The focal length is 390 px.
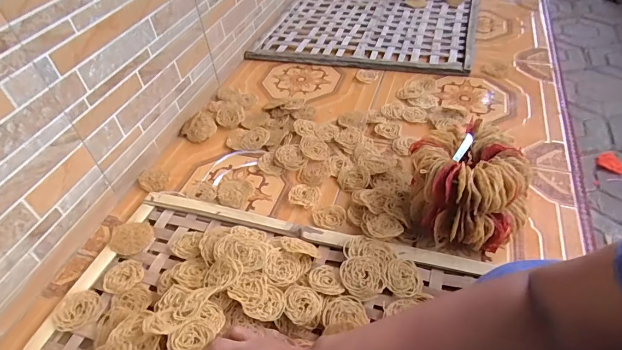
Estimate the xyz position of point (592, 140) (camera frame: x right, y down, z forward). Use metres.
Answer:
(0.615, -0.076, 0.852)

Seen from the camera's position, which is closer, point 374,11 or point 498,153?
point 498,153

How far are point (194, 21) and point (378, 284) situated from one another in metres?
0.676

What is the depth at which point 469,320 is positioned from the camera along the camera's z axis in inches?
13.98

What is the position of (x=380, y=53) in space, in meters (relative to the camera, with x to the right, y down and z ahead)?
(0.177, -0.307, 0.989)

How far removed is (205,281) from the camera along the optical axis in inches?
21.48

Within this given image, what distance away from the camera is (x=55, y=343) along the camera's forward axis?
1.752 ft

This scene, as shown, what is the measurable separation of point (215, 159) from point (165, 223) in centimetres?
17.4

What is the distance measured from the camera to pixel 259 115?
86.4 cm

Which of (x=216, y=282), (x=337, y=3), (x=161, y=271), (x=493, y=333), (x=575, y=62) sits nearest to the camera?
(x=493, y=333)

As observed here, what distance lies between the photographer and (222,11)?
0.945m

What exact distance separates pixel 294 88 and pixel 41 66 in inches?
20.49

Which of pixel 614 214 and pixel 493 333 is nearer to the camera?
pixel 493 333

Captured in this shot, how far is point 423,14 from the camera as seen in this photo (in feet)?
3.608

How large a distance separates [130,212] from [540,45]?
0.996m

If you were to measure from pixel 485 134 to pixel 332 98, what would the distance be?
1.254 feet

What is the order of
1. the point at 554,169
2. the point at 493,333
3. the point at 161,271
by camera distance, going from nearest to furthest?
1. the point at 493,333
2. the point at 161,271
3. the point at 554,169

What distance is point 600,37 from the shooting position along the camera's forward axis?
1.117 m

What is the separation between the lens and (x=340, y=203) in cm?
69.1

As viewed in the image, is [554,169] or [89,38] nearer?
[89,38]

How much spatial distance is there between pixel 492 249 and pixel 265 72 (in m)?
0.690

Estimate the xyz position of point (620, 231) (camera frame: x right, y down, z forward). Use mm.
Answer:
(555, 102, 702)

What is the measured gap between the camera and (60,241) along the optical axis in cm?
61.8
